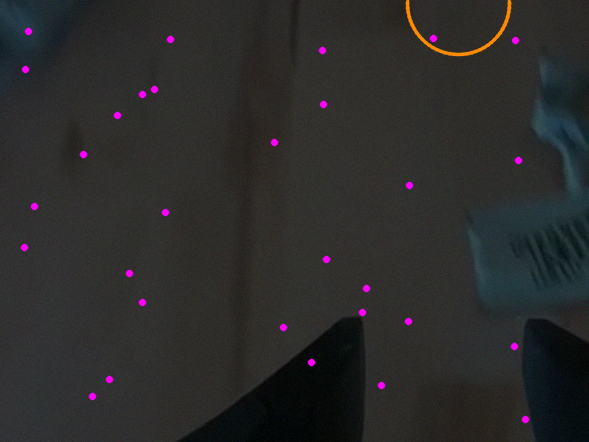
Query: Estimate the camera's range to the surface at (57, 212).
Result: 22.4 centimetres.
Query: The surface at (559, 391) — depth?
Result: 8.1 centimetres.
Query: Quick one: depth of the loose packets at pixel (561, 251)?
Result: 16.9 centimetres.
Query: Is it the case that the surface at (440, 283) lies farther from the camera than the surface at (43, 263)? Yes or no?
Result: No.
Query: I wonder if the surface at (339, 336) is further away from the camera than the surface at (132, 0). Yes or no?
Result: No.
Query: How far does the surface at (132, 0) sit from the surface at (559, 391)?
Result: 22.6 centimetres.
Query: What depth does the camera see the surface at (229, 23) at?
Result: 23.1 centimetres.
